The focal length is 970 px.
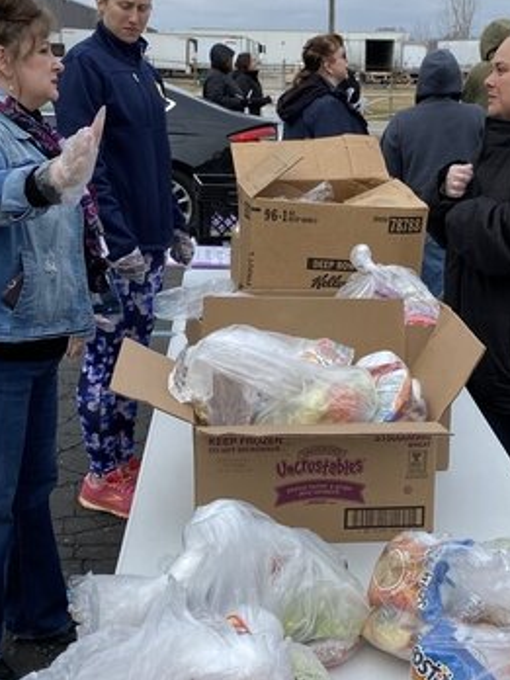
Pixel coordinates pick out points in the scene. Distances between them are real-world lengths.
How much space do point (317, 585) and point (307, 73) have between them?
5285 mm

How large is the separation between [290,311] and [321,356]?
0.20 metres

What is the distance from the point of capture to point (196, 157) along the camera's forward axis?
8935mm

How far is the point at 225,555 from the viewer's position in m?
1.66

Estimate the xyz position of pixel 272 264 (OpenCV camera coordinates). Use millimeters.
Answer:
(54, -223, 2855)

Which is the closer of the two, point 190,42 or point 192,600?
point 192,600

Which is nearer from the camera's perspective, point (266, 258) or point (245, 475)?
point (245, 475)

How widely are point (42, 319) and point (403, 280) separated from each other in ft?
3.17

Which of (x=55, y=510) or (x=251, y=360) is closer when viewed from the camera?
(x=251, y=360)

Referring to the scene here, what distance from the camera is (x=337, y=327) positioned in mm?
2355

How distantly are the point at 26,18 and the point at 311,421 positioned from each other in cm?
123

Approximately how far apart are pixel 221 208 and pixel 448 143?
4177 mm

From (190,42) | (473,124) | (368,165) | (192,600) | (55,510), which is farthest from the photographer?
(190,42)

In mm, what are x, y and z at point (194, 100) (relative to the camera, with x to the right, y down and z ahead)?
(-575, -2308, 9356)

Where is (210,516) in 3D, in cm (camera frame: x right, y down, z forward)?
(-8, 31, 176)

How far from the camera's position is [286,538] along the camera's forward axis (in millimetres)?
1757

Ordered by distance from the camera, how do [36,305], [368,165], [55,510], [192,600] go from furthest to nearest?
[55,510] → [368,165] → [36,305] → [192,600]

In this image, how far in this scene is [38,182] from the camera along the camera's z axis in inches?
86.1

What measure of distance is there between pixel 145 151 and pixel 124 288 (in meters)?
0.50

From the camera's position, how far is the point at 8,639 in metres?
3.04

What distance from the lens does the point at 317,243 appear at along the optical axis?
2834 mm

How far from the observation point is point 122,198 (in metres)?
3.55

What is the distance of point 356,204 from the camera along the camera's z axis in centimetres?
286
